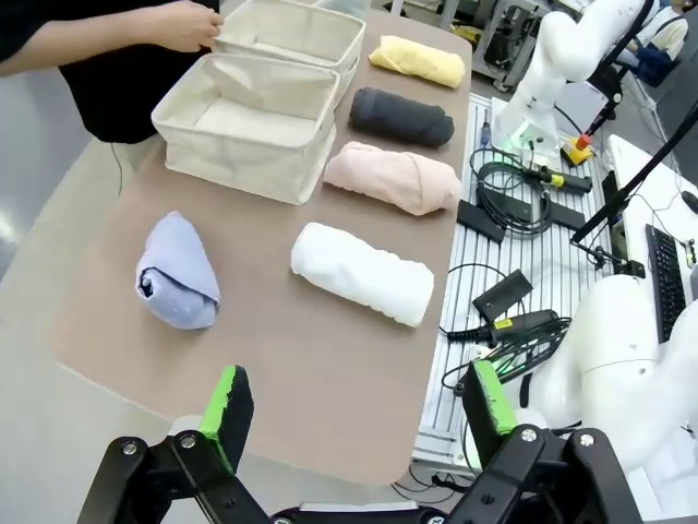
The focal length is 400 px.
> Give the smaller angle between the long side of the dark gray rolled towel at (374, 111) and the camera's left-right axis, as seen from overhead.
9 deg.
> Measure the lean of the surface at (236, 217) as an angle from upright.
90 deg.
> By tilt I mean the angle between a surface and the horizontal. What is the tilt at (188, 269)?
65 deg.
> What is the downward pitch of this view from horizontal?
62 deg.
